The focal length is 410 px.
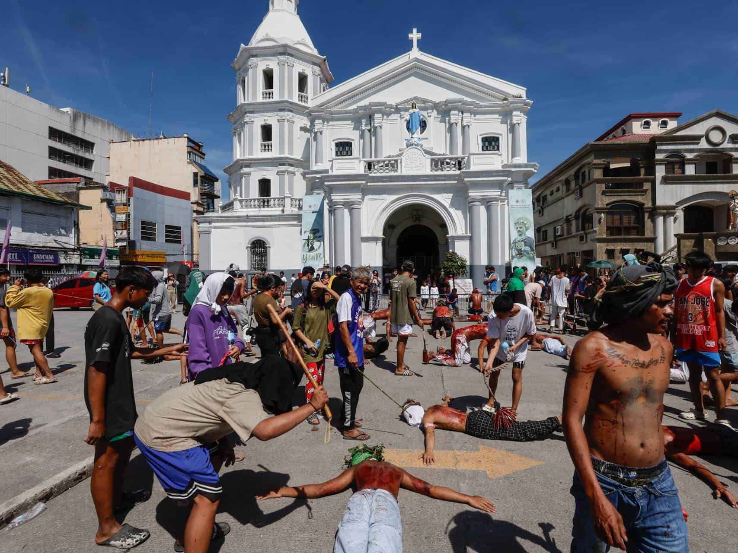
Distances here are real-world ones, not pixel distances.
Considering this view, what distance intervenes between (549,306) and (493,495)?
1598 centimetres

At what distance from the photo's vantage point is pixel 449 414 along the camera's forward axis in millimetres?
4617

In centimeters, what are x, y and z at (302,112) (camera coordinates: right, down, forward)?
(-481, -1190, 2988)

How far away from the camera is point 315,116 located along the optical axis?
1036 inches

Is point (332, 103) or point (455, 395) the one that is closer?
point (455, 395)

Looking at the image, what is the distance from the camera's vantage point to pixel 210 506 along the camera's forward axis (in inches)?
97.3

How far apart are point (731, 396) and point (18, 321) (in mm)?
10512

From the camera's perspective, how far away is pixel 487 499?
10.7ft

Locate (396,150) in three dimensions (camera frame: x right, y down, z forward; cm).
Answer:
(174, -788, 2545)

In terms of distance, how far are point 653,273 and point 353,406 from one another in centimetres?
341

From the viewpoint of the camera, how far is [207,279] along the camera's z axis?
155 inches

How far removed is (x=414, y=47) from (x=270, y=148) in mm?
12020

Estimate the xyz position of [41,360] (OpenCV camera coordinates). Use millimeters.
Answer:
(-5119, 1310, 6551)

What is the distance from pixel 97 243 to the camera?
3448cm

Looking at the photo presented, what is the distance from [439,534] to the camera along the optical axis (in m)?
2.88

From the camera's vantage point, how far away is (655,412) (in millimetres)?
1964

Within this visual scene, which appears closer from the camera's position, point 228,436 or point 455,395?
point 228,436

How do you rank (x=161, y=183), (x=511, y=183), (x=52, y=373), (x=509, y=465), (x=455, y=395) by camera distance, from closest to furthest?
(x=509, y=465) → (x=455, y=395) → (x=52, y=373) → (x=511, y=183) → (x=161, y=183)

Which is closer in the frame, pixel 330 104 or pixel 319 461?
pixel 319 461

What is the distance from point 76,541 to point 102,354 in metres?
1.33

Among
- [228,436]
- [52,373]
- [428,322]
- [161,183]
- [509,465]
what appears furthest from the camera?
[161,183]

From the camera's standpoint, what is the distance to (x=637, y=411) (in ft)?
6.36

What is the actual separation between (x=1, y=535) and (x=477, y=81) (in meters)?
27.7
